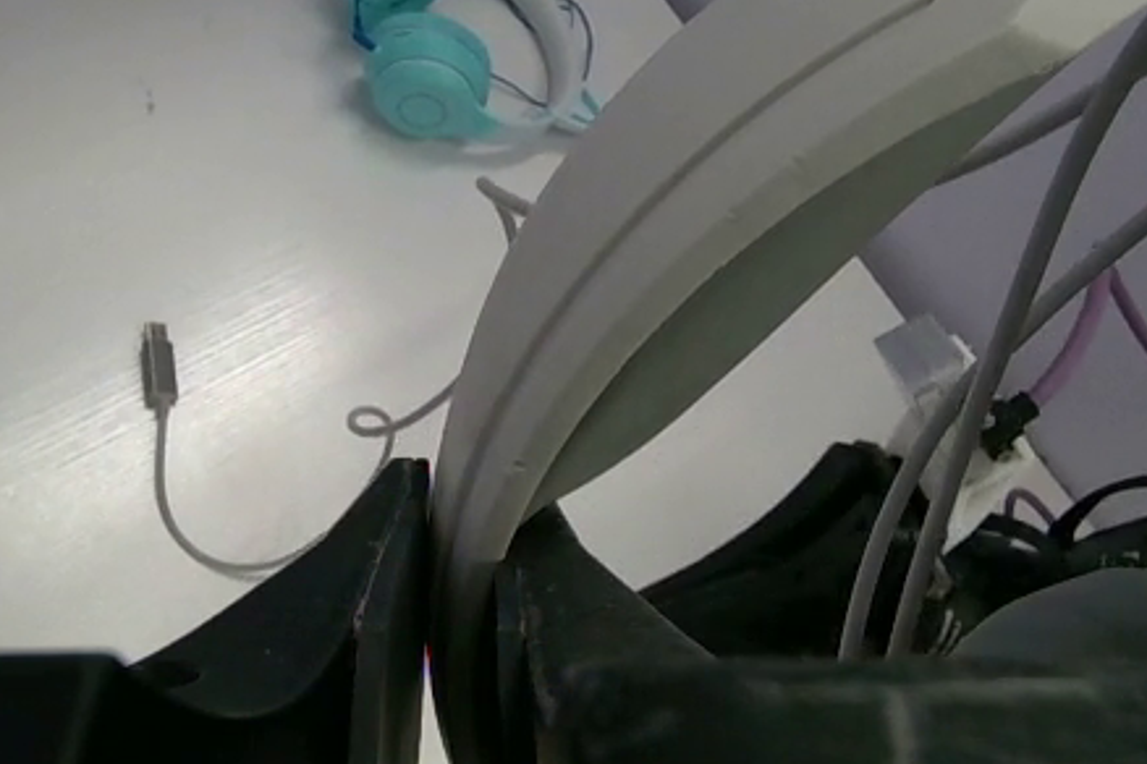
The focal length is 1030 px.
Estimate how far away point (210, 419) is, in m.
0.596
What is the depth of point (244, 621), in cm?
8.6
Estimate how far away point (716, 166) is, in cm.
9.0
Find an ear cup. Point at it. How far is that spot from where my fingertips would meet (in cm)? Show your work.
Where the fingertips would meet: at (462, 479), depth ≈ 14.9 cm
Ear cup: at (428, 64), depth ≈ 66.6 cm
Ahead = object depth - fingertip depth = 66.6 - 14.9 = 51.7 cm
Right of the fingertips ≈ -4.3 cm
Down from the fingertips ≈ -21.4 cm
Distance = √(ahead² + right² + down²) = √(51.7² + (-4.3)² + (-21.4)²) = 56.1 cm
